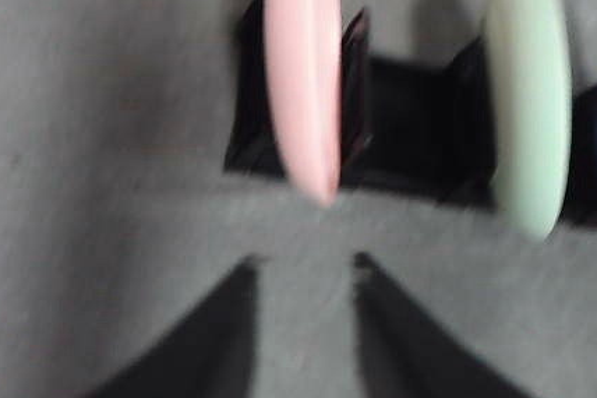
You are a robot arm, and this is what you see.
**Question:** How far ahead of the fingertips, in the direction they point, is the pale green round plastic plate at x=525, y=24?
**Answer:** roughly 26.3 centimeters

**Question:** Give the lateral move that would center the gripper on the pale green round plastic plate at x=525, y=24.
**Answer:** 12.6 centimeters right

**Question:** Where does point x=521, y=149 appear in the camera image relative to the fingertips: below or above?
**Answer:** above

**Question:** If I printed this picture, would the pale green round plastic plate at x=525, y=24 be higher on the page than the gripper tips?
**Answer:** yes

